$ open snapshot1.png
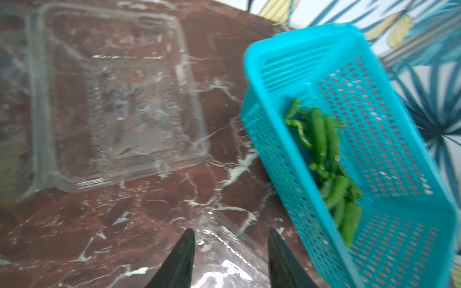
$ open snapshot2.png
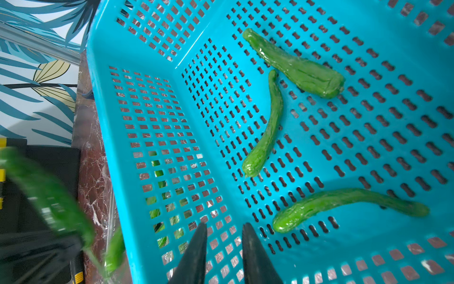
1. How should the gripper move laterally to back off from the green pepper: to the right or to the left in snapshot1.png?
Left
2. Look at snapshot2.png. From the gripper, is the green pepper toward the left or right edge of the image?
Right
